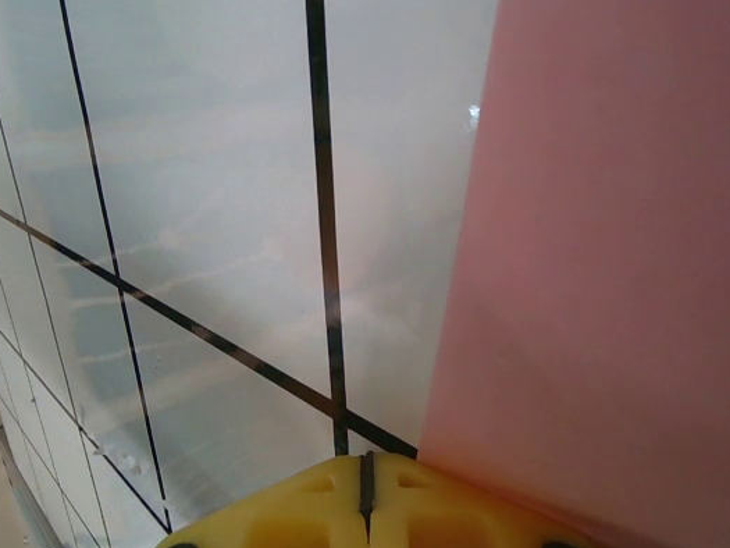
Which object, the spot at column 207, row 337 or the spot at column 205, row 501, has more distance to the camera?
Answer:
I think the spot at column 205, row 501.
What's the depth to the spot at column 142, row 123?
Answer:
The camera is 124 mm from the spot at column 142, row 123.
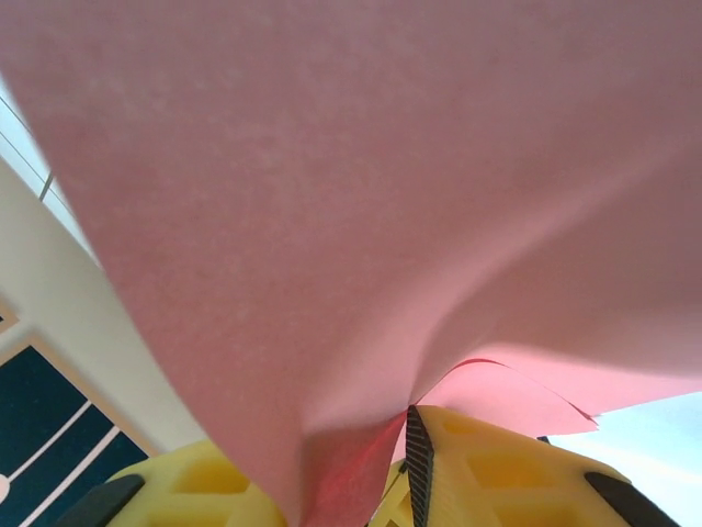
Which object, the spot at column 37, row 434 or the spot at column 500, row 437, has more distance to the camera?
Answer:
I think the spot at column 37, row 434.
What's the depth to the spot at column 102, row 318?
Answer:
The camera is 585 mm from the spot at column 102, row 318.
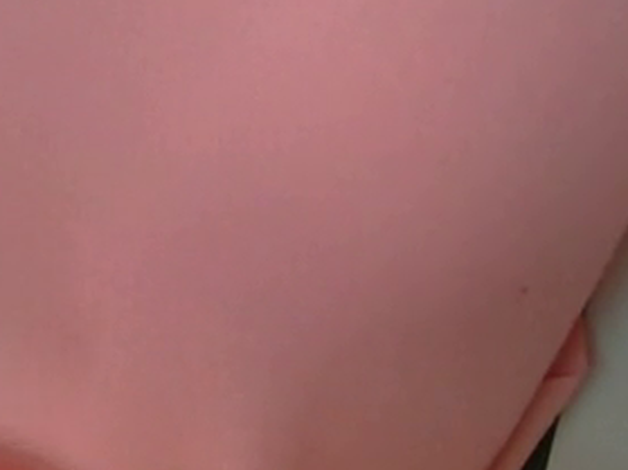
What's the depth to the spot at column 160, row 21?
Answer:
The camera is 76 mm from the spot at column 160, row 21.
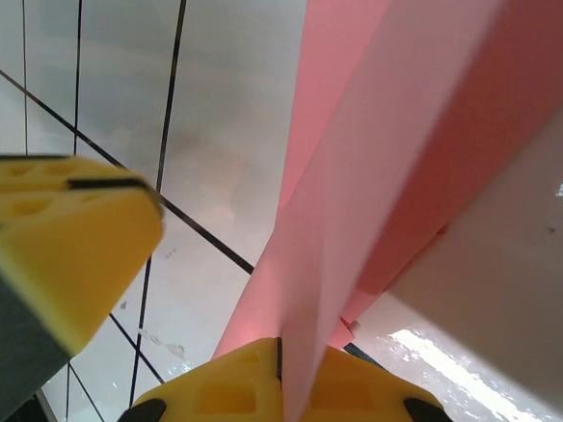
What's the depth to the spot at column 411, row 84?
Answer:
The camera is 91 mm from the spot at column 411, row 84.
